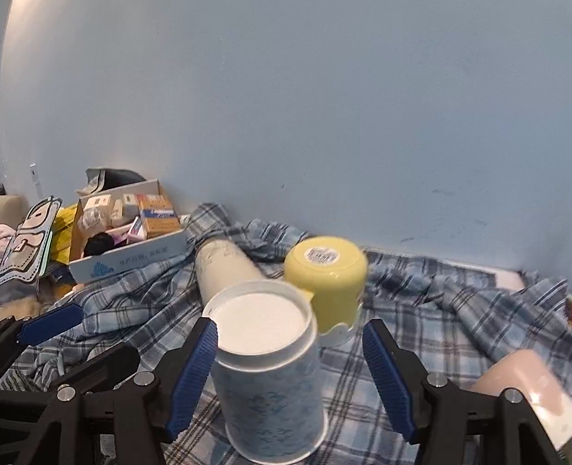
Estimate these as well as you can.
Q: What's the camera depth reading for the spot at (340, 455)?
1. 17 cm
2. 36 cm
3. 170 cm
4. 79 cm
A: 1.
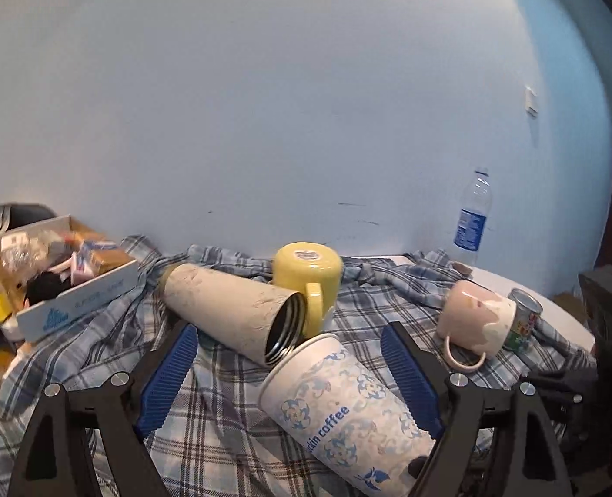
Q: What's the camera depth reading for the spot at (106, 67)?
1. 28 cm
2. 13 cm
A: 1.
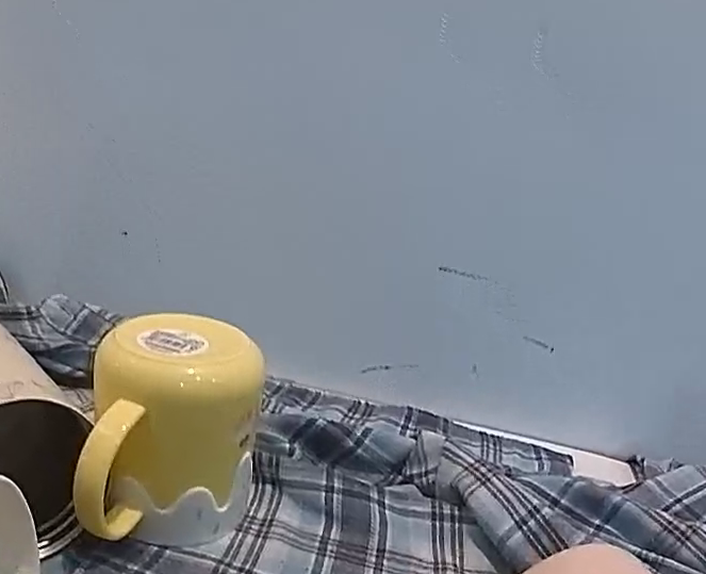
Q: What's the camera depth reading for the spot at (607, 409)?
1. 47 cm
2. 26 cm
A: 1.
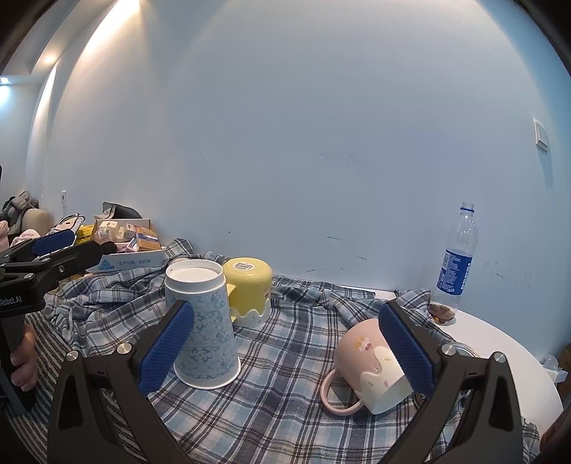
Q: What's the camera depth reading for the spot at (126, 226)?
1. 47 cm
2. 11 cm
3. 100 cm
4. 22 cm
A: 1.
